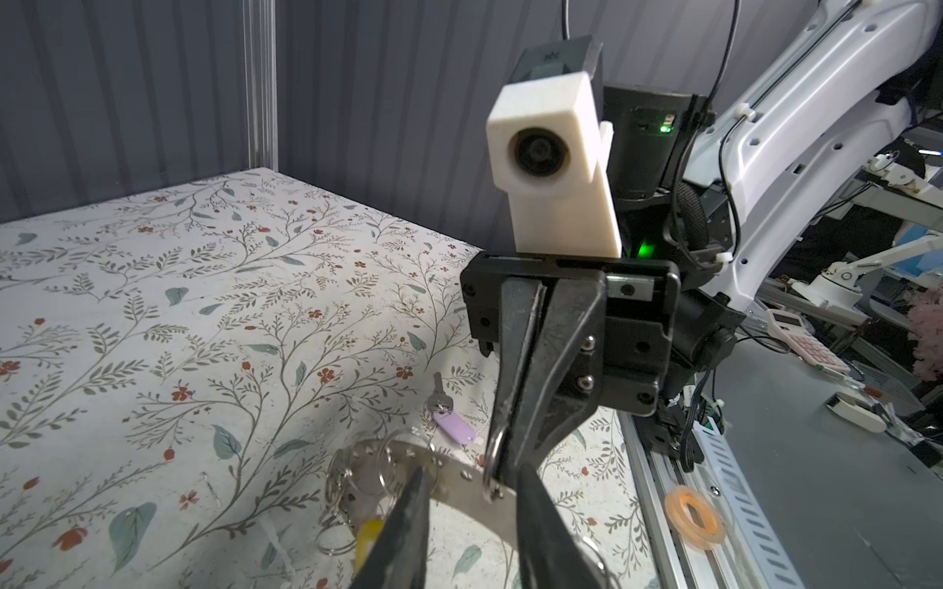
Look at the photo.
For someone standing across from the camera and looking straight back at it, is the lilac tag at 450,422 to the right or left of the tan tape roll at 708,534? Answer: right
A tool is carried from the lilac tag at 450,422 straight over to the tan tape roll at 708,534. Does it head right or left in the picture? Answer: right
